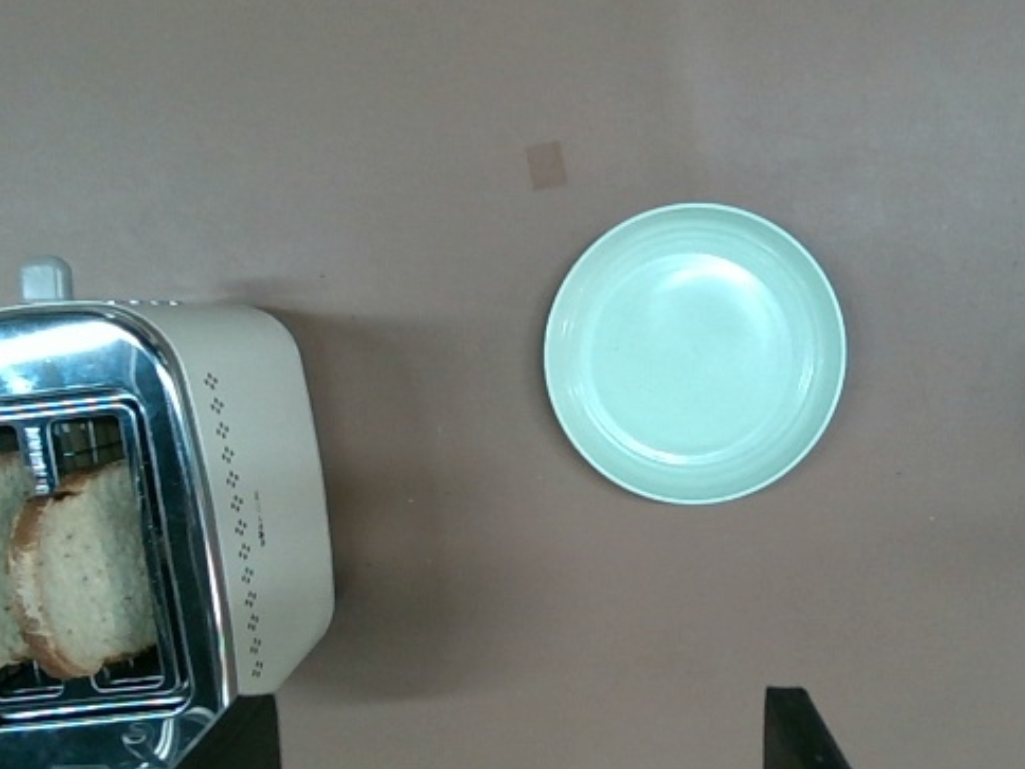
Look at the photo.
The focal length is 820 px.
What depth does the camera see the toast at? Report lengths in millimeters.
The toast sits about 365 mm away.

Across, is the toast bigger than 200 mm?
no

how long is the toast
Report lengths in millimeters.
around 96 mm

